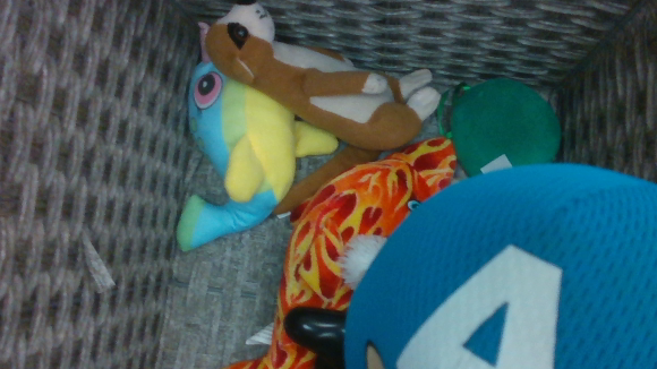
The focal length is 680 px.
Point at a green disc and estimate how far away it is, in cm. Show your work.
Position in the image: (497, 120)
Opposite edges: (442, 134), (554, 114)
Apparent span = sqrt((554 - 442)^2 + (134 - 114)^2) = 114 px
Physical span ≈ 10.0 cm
Depth = focal length * physical span / apparent span = 680 * 10.0 / 114 = 59.6 cm
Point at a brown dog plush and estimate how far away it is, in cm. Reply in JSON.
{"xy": [306, 82], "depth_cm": 54.5}
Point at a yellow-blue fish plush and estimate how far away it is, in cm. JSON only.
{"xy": [245, 154], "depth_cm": 57.2}
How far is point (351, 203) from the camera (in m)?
0.55
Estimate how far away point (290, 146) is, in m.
0.60
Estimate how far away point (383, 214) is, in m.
0.56
